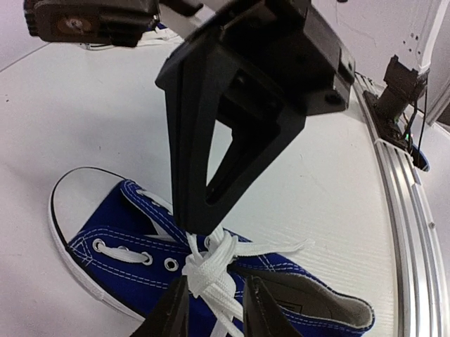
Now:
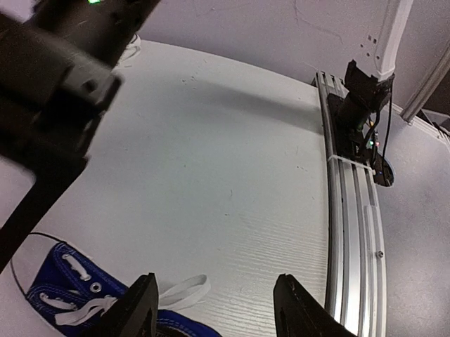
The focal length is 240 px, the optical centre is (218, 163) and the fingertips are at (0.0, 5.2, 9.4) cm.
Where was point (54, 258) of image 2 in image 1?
[126, 191]
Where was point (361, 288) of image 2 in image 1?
[423, 254]
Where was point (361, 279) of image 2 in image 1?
[421, 245]
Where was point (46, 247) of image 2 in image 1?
[108, 181]
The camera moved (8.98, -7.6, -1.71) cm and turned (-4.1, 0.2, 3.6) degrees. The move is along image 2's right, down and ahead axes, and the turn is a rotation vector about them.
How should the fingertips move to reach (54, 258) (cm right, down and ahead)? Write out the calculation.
Same point in image 1: (126, 191)
Lens distortion: too large to triangulate
Depth by eye ≈ 17.8 cm
Right of the camera ≈ -15.6 cm
Down from the camera ≈ 8.9 cm
From the fingertips = (right, down, depth) − fingertips = (-15.6, 8.9, 17.8) − (0.0, 5.2, 9.4) = (-15.6, 3.7, 8.4) cm
Would the fingertips close on that exact spot? no
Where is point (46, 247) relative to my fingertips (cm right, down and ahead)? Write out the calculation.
Same point in image 1: (108, 181)
Lens distortion: too large to triangulate
Depth by eye ≈ 18.7 cm
Right of the camera ≈ -17.3 cm
Down from the camera ≈ 8.4 cm
From the fingertips = (right, down, depth) − fingertips = (-17.3, 8.4, 18.7) − (0.0, 5.2, 9.4) = (-17.3, 3.2, 9.3) cm
Would the fingertips close on that exact spot? no
